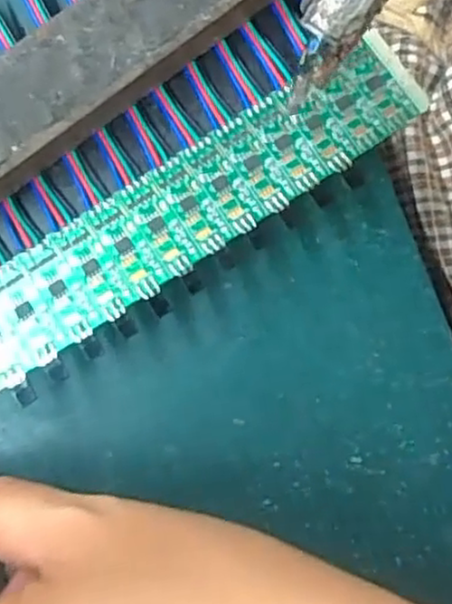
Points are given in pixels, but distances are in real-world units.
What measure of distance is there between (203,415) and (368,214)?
0.284 feet

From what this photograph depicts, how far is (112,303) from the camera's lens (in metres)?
0.213

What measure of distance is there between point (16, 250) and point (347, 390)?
115 mm

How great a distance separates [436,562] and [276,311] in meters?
0.090

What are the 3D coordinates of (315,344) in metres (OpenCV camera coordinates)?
(0.029, 0.013, 0.235)

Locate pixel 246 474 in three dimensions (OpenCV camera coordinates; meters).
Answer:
(0.006, 0.054, 0.232)

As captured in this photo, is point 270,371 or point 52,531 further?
point 270,371

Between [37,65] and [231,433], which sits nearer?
[37,65]

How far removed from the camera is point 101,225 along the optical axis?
0.215 metres

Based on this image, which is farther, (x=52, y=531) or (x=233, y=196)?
(x=233, y=196)

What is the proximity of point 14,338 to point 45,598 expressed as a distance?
7.8cm

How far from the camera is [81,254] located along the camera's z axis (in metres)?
0.214

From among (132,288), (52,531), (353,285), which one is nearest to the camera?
(52,531)

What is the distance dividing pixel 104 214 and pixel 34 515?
0.288 feet

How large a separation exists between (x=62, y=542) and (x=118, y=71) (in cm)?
12.7

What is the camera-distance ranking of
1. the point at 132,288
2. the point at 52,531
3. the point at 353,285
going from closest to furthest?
the point at 52,531 < the point at 132,288 < the point at 353,285

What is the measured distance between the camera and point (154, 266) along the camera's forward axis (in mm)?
214

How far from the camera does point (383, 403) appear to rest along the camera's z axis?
0.772ft

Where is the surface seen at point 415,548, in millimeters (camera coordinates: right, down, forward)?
(58, 75, 233)

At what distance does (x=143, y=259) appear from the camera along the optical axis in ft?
0.703

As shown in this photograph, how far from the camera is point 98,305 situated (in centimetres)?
21.2

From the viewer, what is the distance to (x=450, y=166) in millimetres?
325

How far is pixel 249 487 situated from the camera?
232mm
